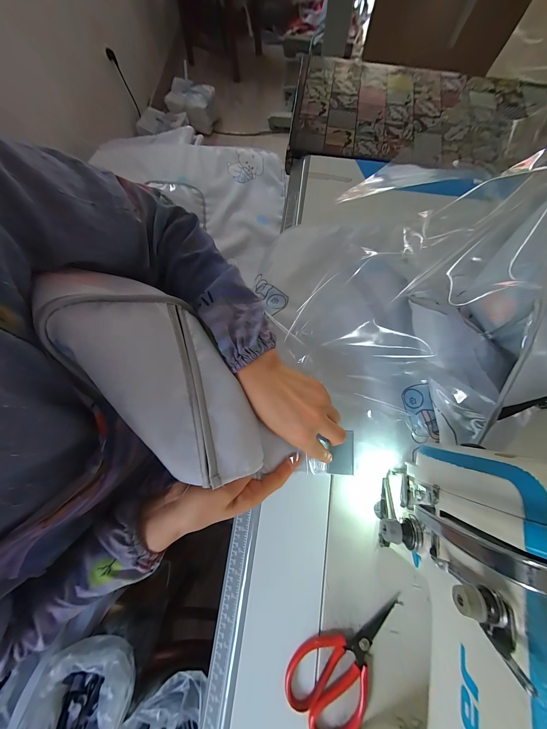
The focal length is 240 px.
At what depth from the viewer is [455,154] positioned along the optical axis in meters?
0.475

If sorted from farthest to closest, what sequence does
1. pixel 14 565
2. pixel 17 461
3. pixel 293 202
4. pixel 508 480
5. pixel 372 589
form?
pixel 293 202 → pixel 372 589 → pixel 14 565 → pixel 17 461 → pixel 508 480

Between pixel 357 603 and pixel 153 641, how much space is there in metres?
0.566

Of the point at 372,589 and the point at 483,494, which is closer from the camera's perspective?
the point at 483,494

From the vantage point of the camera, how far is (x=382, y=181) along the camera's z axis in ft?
1.327

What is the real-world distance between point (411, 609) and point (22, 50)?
2181mm

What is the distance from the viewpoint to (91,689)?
505 millimetres

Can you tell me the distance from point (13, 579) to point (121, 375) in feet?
0.677

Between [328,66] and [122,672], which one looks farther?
[328,66]

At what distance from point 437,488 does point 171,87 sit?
87.27 inches

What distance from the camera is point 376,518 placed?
321 mm

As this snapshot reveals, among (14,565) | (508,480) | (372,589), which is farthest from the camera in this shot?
(372,589)

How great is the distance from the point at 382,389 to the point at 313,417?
117 mm

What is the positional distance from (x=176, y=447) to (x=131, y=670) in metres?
0.596

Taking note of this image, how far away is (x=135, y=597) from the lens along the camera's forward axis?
2.079ft

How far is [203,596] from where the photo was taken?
2.796 ft

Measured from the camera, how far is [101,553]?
0.263 metres

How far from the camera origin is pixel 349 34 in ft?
5.558

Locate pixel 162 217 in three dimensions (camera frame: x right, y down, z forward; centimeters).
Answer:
(-12.4, -16.4, 26.6)

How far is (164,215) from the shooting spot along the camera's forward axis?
26.6cm

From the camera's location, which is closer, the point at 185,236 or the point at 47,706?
the point at 185,236

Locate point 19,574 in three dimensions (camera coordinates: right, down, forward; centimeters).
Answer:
(-23.6, 19.4, 22.1)

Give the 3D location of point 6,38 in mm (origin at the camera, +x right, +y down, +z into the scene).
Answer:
(-1097, -1340, 979)
